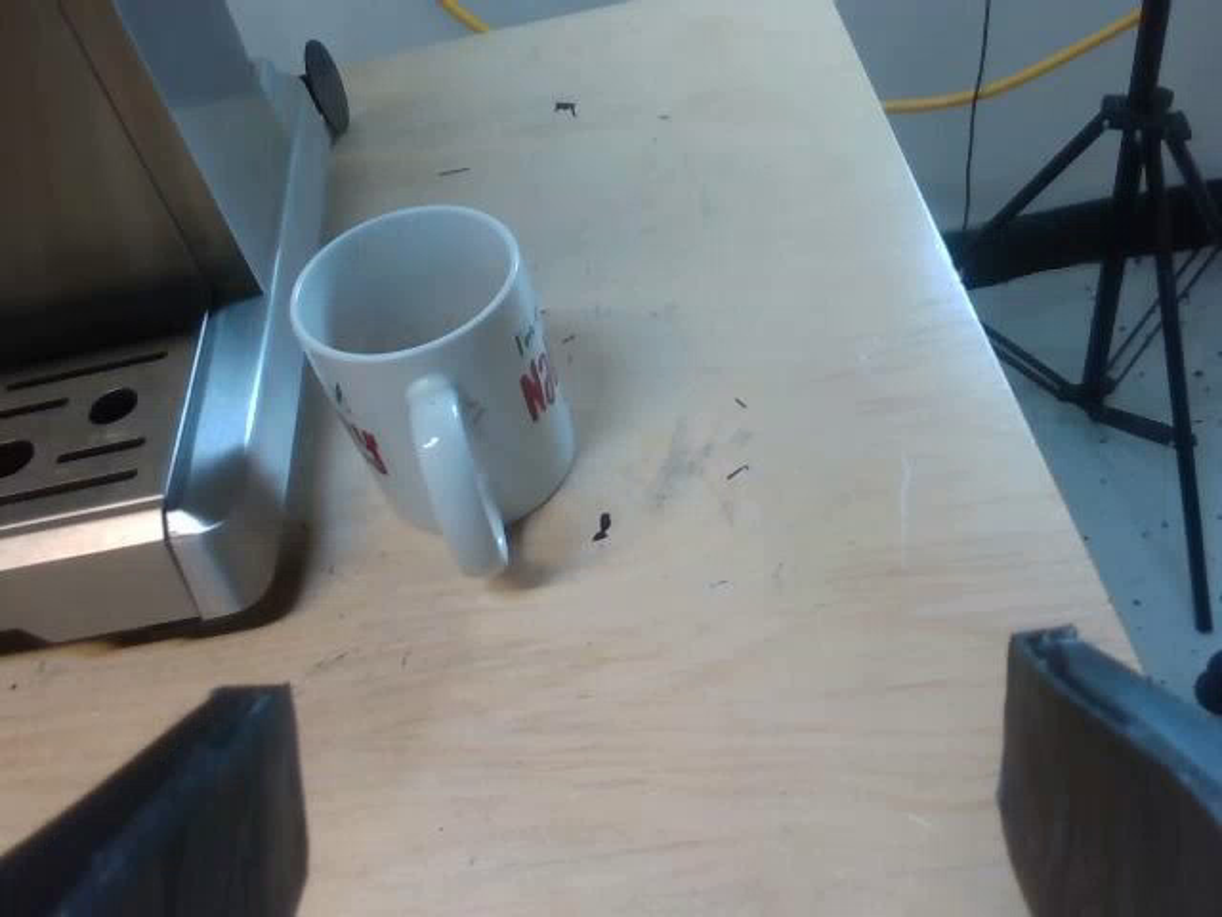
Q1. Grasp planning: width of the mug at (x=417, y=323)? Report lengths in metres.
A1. 0.076

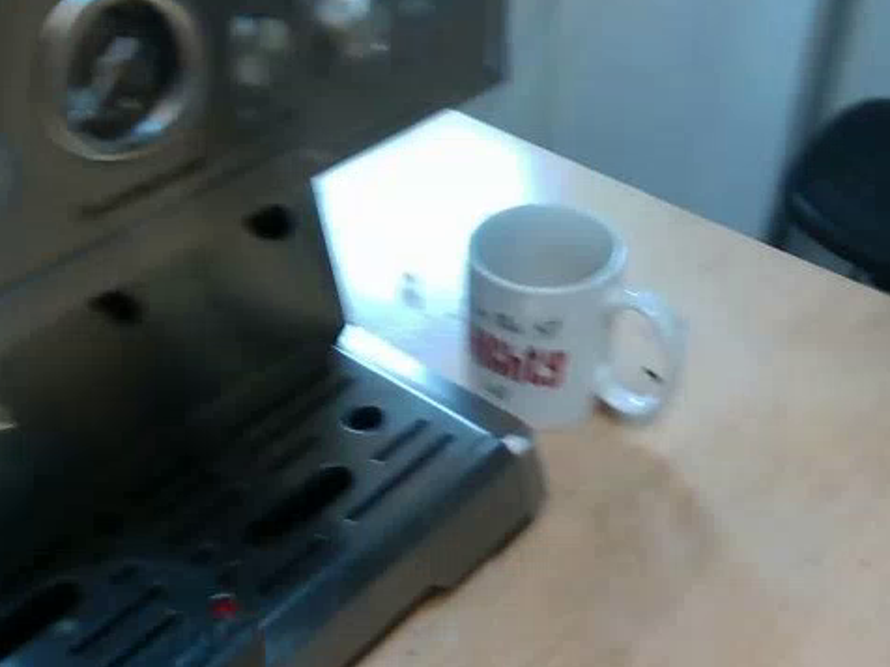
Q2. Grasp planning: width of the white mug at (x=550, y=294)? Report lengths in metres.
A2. 0.101

